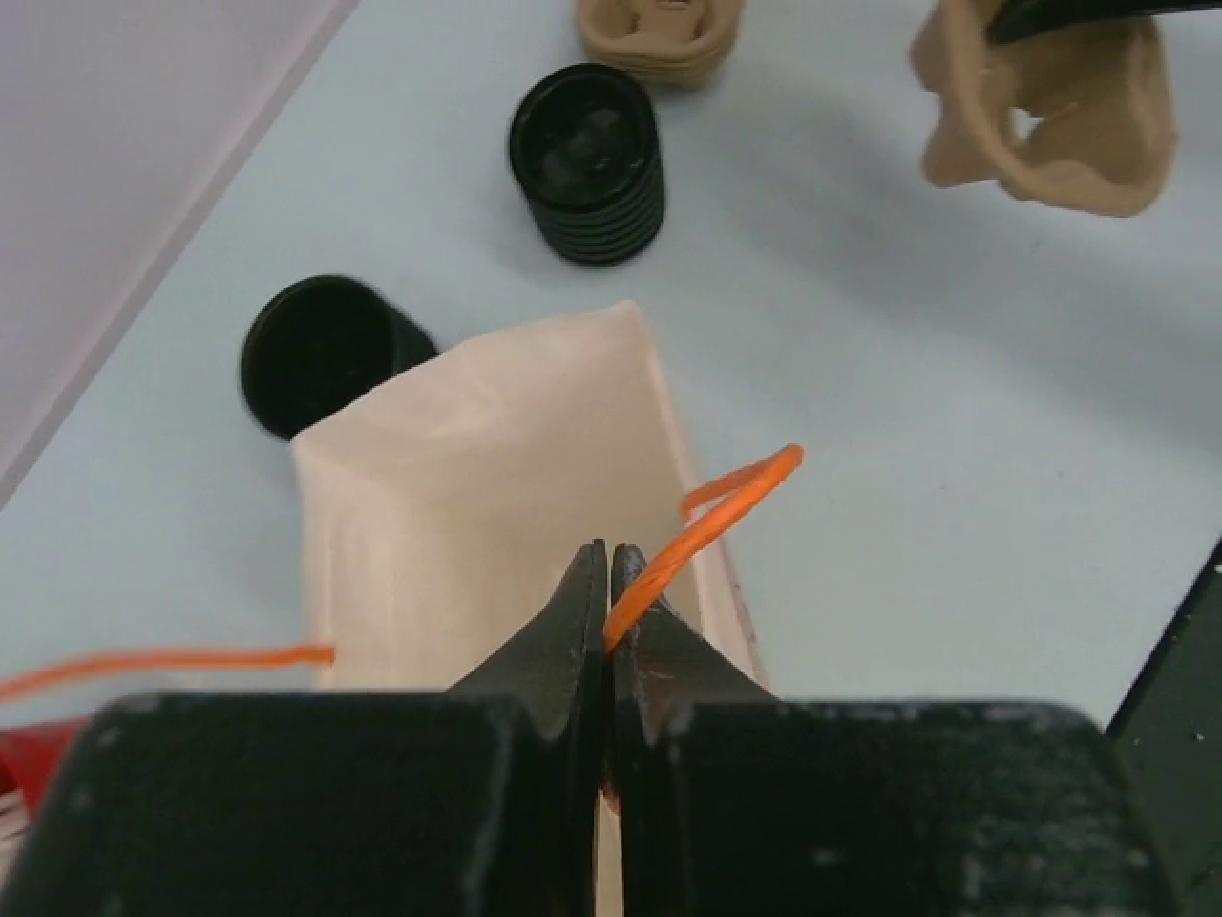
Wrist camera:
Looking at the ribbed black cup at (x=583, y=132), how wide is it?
8cm, roughly.

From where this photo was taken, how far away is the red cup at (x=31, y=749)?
Its depth is about 37cm.

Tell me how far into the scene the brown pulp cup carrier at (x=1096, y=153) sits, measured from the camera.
Its depth is about 29cm.

